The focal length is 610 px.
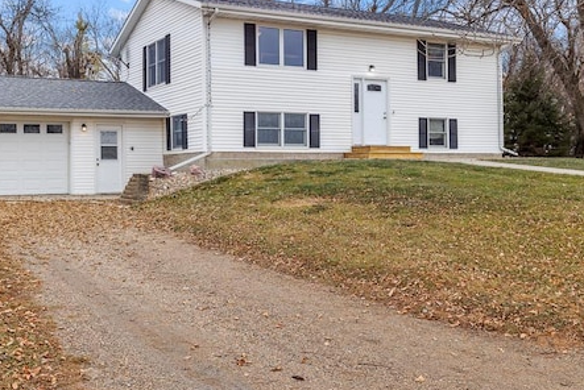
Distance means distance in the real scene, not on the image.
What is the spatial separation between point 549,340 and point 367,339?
149 centimetres

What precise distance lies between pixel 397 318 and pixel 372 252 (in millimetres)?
2187

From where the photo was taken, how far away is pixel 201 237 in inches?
394

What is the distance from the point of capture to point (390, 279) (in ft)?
22.9

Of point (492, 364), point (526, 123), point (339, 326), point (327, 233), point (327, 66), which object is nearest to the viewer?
point (492, 364)

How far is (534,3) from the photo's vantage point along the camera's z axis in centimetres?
836

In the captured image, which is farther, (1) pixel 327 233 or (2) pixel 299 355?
(1) pixel 327 233

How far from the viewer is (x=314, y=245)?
28.1 feet

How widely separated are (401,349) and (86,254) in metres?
5.49

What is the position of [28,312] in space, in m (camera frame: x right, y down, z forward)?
(-2.51, 1.12, 5.75)

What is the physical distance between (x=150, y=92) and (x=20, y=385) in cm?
1657

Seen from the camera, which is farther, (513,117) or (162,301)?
(513,117)

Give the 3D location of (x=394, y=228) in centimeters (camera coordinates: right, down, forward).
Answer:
(152, 49, 916)

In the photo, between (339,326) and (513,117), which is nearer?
(339,326)

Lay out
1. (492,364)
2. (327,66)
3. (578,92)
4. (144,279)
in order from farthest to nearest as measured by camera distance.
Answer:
(578,92)
(327,66)
(144,279)
(492,364)

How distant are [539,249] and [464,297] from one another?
83.7 inches

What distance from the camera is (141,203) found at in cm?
1416

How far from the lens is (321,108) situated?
694 inches

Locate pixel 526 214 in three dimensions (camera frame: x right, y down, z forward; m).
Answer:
(3.75, 0.30, 10.02)

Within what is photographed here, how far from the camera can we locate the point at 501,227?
910 cm

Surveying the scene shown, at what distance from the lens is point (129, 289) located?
6.89 metres

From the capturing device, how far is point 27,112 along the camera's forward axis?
16.2 meters

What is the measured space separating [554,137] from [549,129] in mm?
485
